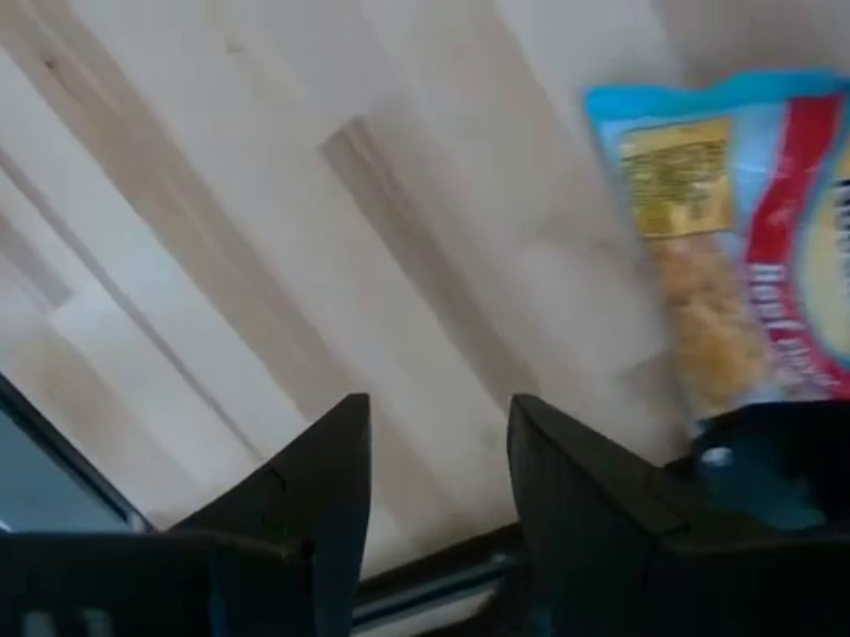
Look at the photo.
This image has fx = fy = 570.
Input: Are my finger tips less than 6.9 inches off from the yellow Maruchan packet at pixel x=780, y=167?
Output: yes
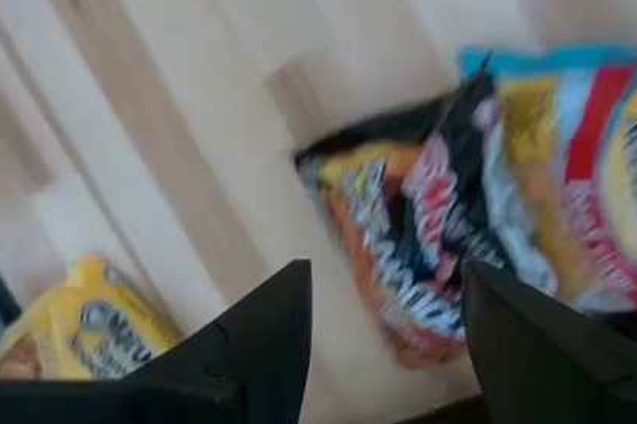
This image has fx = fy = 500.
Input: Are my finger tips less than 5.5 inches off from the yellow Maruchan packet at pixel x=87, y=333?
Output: no
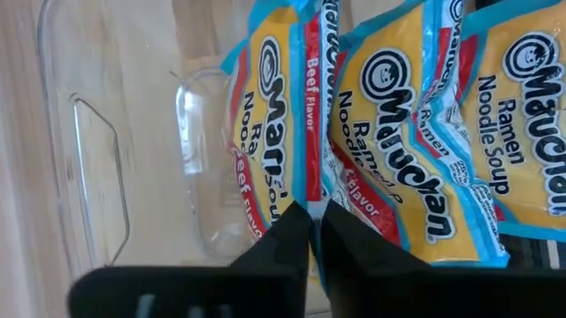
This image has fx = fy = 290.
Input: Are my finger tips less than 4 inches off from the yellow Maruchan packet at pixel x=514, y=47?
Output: no
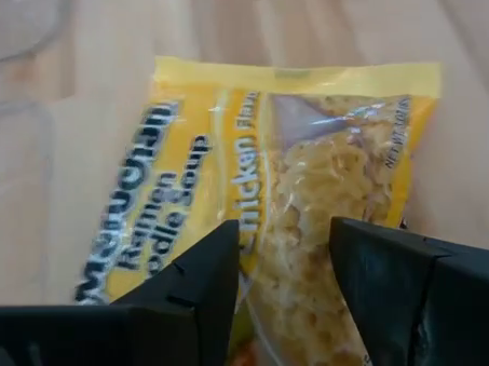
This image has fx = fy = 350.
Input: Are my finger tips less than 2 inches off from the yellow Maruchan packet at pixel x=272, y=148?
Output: yes
